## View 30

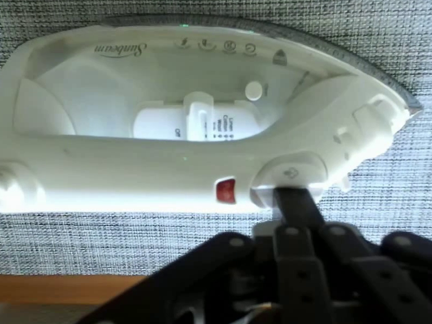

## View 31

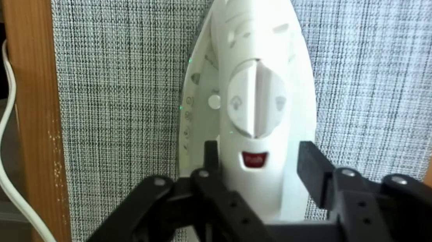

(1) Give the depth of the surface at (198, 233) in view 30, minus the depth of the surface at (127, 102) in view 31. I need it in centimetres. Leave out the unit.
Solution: 8.0
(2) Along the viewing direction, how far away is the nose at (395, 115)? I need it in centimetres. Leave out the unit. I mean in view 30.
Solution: 18.8
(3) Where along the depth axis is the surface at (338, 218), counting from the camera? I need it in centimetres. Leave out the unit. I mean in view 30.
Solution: 31.5
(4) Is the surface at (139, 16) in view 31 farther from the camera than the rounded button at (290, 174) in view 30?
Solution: yep
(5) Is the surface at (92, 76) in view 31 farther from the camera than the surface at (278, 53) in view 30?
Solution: yep
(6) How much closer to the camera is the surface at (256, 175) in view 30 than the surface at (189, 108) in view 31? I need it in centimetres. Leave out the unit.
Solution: 3.8
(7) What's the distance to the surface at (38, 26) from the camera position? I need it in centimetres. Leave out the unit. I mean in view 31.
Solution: 23.5
